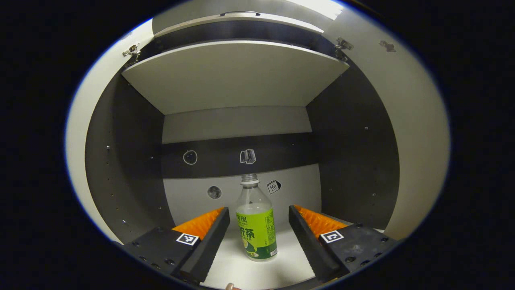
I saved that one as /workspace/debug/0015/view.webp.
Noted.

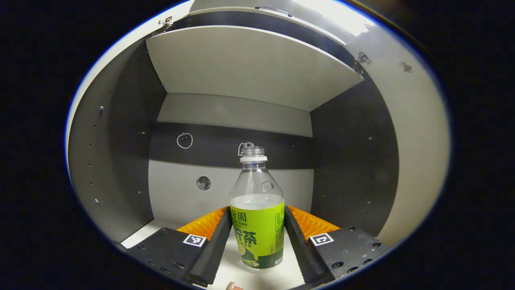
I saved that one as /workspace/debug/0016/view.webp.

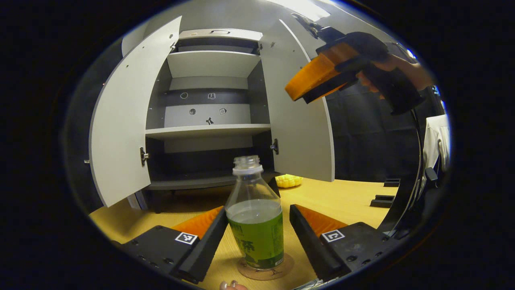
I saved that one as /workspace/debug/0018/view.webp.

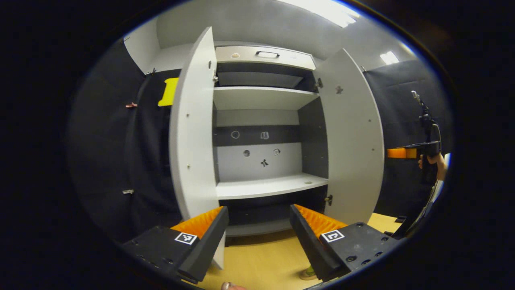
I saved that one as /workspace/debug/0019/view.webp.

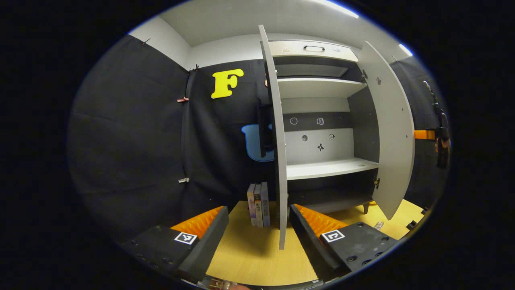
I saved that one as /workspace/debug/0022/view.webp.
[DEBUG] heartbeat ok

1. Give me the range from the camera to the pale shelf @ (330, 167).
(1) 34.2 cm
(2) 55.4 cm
(2)
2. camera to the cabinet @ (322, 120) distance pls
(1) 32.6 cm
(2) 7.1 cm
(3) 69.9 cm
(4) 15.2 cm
(3)
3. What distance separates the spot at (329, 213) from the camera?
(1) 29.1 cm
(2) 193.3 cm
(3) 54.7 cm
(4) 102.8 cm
(3)
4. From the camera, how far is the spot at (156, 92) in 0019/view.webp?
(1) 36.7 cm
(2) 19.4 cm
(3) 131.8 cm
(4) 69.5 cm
(4)
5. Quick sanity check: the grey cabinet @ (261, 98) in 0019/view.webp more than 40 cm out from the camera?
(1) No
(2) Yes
(2)
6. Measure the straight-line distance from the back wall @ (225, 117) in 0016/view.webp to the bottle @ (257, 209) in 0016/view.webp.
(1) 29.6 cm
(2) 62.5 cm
(1)
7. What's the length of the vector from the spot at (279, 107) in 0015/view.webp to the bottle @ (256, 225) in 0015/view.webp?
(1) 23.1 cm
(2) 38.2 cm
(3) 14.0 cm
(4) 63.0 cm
(2)
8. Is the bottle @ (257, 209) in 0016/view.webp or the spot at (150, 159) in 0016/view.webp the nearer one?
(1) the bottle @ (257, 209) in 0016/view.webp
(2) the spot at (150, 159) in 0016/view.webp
(1)
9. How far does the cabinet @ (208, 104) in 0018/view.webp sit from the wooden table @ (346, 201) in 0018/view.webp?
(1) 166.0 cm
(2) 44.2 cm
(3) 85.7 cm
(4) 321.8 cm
(3)
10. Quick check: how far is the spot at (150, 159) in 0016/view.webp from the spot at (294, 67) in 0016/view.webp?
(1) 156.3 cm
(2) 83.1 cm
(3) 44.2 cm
(3)
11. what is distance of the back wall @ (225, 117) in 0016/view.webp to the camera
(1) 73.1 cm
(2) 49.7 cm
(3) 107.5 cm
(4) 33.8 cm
(4)
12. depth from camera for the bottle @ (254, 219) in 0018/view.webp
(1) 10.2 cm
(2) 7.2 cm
(1)
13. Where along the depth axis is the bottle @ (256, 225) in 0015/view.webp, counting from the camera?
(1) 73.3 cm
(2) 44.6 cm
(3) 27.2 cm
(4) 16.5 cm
(4)
